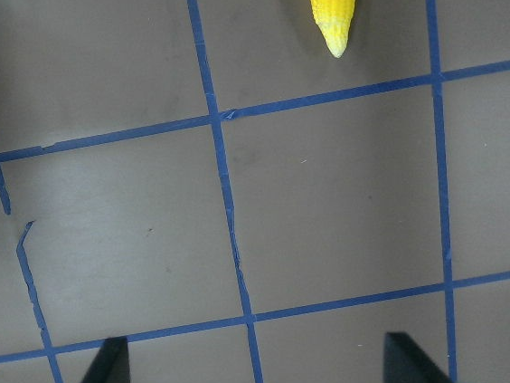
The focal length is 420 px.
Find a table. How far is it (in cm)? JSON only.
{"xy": [111, 246], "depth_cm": 47.5}
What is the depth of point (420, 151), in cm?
45.3
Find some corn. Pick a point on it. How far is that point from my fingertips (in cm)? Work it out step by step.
Where the fingertips would meet: at (253, 344), depth ≈ 16.0 cm
Corn: at (331, 6), depth ≈ 38.3 cm
Forward = object depth − fingertip depth = 38.3 − 16.0 = 22.3 cm
Right of the fingertips ≈ 8.8 cm
Down from the fingertips ≈ -22.8 cm
Distance = √(forward² + right² + down²) = √(22.3² + 8.8² + (-22.8)²) = 33.1 cm
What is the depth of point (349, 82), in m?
0.436
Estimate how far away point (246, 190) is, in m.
0.462
